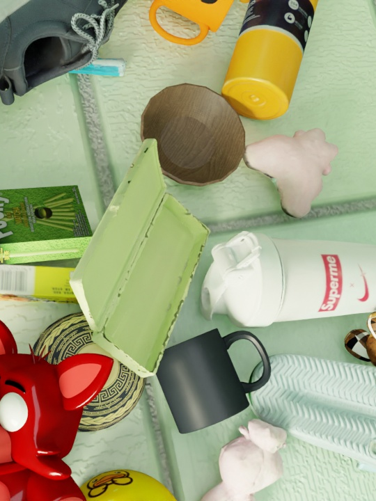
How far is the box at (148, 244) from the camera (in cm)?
58.8
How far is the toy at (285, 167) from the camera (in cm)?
69.8
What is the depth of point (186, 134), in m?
0.672
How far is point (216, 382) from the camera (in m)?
0.568
